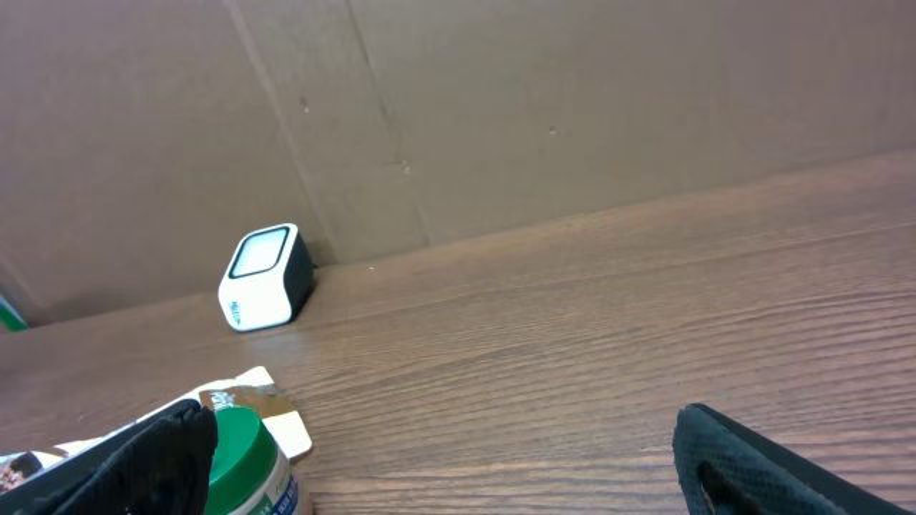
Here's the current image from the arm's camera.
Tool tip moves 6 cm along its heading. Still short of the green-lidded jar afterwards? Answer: Yes
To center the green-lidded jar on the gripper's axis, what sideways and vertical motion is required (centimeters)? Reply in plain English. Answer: 11.1 cm to the left and 14.9 cm down in the gripper's frame.
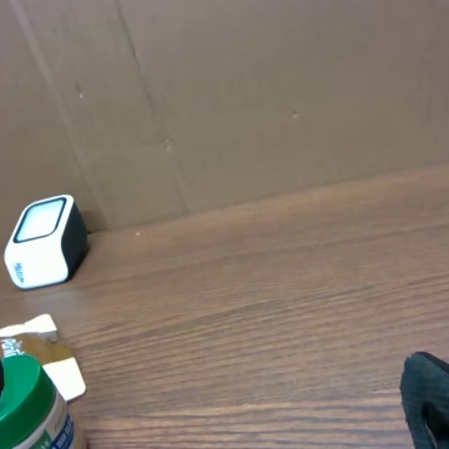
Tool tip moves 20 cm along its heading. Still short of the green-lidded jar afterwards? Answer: No
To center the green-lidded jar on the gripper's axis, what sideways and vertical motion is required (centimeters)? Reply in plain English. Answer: 11.2 cm to the left and 14.8 cm down in the gripper's frame.
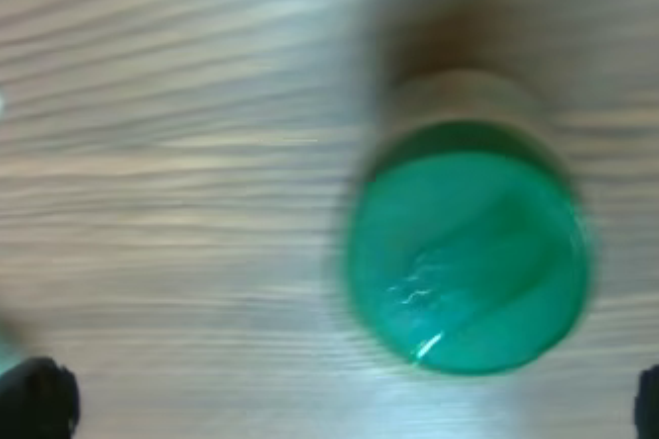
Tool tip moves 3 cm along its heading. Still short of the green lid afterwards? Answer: Yes
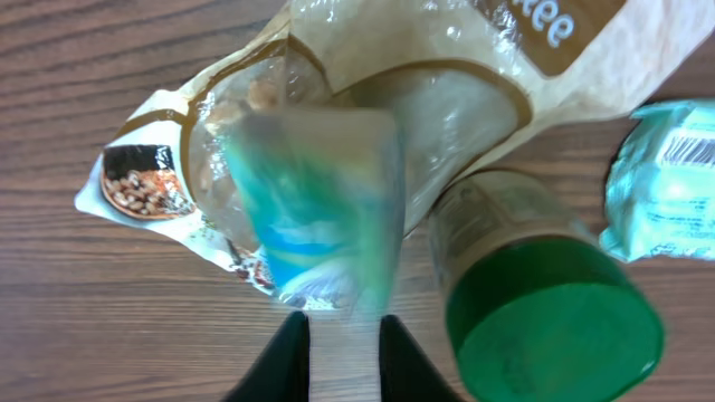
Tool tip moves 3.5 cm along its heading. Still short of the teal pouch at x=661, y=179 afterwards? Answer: Yes
